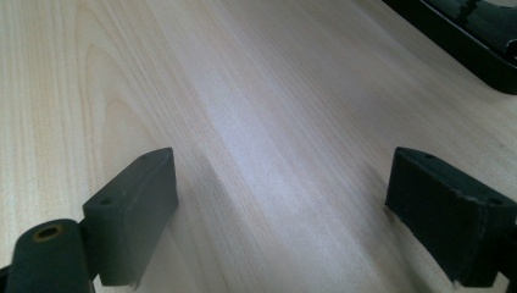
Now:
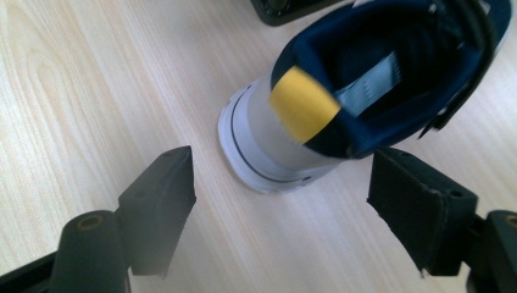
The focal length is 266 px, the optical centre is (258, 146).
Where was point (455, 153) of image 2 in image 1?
out of view
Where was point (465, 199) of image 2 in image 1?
on the gripper
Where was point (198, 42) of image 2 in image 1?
[403, 127]
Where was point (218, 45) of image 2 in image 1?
[440, 130]
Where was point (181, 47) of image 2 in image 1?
[378, 137]
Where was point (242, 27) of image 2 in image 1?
[465, 100]
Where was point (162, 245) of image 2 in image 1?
on the gripper
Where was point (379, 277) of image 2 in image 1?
out of view
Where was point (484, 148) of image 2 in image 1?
out of view
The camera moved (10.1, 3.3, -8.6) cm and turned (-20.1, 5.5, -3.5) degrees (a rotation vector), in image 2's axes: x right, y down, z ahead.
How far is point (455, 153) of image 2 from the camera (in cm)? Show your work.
Same point in image 1: out of view, so can't triangulate
Depth by eye ≈ 20.6 cm
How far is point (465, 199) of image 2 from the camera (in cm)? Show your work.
Same point in image 1: it moves with the camera, so can't triangulate
Depth by eye ≈ 6.4 cm
